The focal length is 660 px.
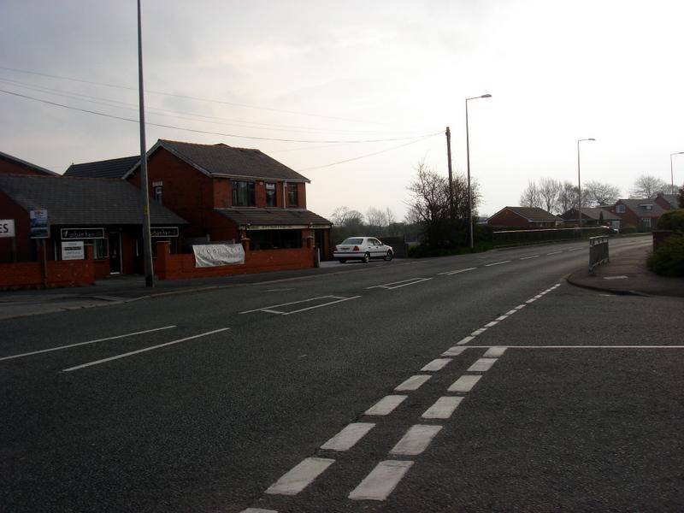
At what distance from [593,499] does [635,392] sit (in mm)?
2954

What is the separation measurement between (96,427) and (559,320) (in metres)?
9.17

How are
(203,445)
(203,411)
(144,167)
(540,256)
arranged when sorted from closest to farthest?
(203,445)
(203,411)
(144,167)
(540,256)

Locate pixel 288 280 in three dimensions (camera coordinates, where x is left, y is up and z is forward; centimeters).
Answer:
(220, -100, 2723)

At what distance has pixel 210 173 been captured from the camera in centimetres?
3972

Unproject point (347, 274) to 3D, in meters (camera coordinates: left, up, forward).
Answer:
(-0.25, -0.81, 29.17)

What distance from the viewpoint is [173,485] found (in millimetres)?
4398

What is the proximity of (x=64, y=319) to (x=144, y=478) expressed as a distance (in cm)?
1183

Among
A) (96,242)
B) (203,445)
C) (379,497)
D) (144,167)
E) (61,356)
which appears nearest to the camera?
(379,497)

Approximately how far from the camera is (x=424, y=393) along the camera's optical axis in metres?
6.80

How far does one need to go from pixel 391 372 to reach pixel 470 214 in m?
42.5

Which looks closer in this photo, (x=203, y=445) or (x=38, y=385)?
(x=203, y=445)

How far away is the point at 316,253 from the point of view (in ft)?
123

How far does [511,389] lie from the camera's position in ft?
22.6

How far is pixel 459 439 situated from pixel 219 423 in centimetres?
214

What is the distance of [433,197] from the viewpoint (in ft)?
160

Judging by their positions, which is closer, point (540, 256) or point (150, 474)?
point (150, 474)

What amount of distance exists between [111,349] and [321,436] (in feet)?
19.7

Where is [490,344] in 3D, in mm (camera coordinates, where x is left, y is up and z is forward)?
(-2211, -1319, 9852)

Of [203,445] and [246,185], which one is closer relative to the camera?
[203,445]

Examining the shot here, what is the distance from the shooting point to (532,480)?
14.2ft

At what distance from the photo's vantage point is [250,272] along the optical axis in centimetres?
3303

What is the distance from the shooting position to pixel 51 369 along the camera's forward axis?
873cm
